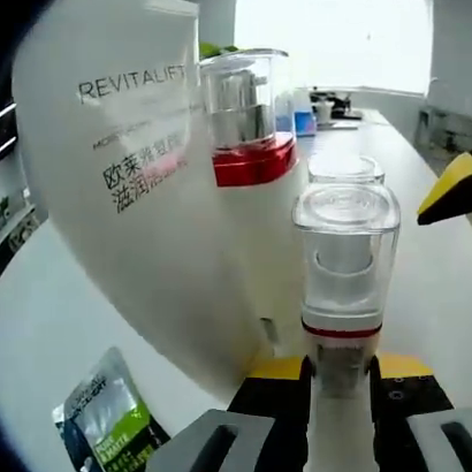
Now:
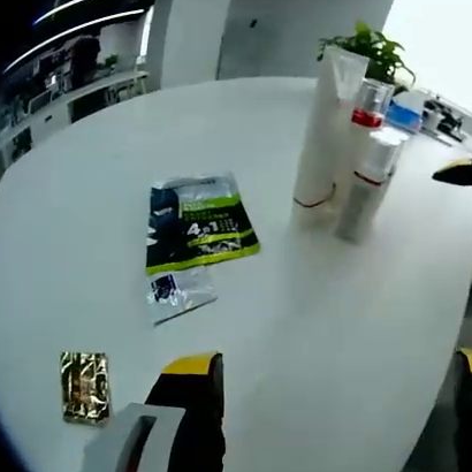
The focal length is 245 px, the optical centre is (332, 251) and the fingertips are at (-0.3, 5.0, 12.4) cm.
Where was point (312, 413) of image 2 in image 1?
out of view
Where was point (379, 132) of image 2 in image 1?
[304, 181]
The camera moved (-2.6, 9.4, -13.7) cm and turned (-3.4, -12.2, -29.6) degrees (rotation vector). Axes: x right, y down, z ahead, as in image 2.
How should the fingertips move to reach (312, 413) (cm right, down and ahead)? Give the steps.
In image 1: out of view, so can't triangulate
Depth ≈ 14.5 cm
Right of the camera ≈ -1.4 cm
Down from the camera ≈ 11.5 cm
From the fingertips = (right, down, depth) − fingertips = (-1.4, 11.5, 14.5) − (-0.3, 5.0, 12.4) = (-1.1, 6.5, 2.1) cm
Between the fingers? no
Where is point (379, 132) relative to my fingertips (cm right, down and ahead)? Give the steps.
In image 1: (304, 181)
Lens distortion: too large to triangulate
Depth ≈ 21.2 cm
Right of the camera ≈ 4.5 cm
Down from the camera ≈ -11.4 cm
From the fingertips = (right, down, depth) − fingertips = (4.5, -11.4, 21.2) − (-0.3, 5.0, 12.4) = (4.8, -16.4, 8.8) cm
Between the fingers? no
